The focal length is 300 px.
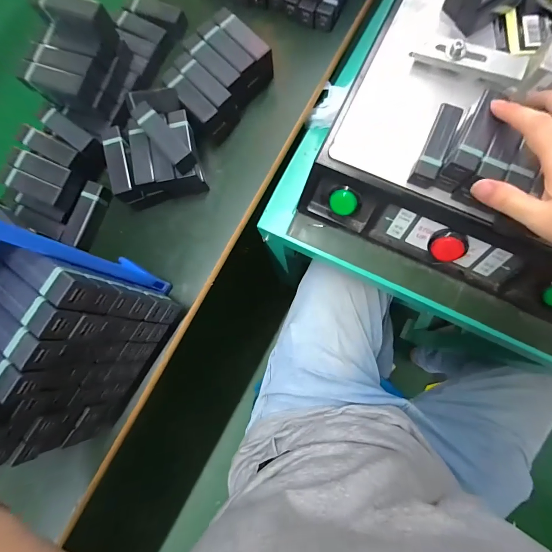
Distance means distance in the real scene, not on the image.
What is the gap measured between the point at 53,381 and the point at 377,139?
0.47m

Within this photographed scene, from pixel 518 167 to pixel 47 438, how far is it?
522 millimetres

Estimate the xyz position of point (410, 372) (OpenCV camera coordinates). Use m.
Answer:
(0.457, 0.329, 1.012)

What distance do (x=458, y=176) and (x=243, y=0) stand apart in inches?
15.77

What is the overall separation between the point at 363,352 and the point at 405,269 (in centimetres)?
17.3

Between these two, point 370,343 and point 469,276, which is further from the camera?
point 370,343

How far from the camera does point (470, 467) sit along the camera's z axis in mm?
441

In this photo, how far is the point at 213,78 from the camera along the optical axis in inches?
14.84

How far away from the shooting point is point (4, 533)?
266 millimetres

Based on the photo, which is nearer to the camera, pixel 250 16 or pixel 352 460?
pixel 352 460

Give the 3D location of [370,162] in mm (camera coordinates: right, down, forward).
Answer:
(137, -165, 432)

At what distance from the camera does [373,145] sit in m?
0.43

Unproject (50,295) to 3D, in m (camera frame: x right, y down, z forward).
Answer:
(-0.175, 0.015, 0.230)

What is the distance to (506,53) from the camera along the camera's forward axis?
0.35 meters

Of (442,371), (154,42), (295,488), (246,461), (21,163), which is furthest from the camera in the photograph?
(442,371)

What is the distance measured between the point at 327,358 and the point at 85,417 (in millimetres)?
334

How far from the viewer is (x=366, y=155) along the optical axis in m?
0.43

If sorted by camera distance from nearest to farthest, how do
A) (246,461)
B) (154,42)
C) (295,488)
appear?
(295,488) → (154,42) → (246,461)

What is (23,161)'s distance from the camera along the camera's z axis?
0.38 metres

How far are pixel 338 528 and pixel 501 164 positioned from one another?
15.01 inches

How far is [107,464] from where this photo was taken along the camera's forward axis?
0.38 metres

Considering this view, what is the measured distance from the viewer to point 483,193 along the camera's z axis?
283mm

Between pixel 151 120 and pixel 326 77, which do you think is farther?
pixel 326 77
